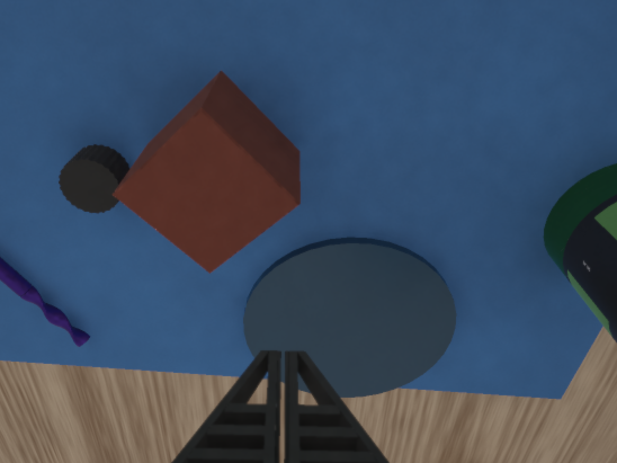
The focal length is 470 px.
1. How far must I push the gripper forward so the fingertips line up with the cube seen at (214, 176)?
0.047 metres
2. Up-down offset from the TCP line to the cap seen at (94, 178), per the wrist camera?
up 0.002 metres
3. Tell me if the tool tip is pointed at the cube seen at (214, 176) with no more than 0.01 metres of miss.
no
4. How far in front of the tool tip does the cap seen at (94, 178) sit along the tool axis, ignoring sideways offset?
0.072 metres
5. Along the approach vector, what's the offset from the TCP to the coaster seen at (352, 313)?
0.079 metres
6. Determine the left-right offset of the coaster seen at (352, 313) from the fingertips.
right 0.029 metres
7. What's the along-axis gap between the gripper tips and the drill bit seen at (23, 288)?
0.080 metres
8. How much lateral travel brings the tool tip in line with the drill bit seen at (23, 288)?
left 0.106 metres
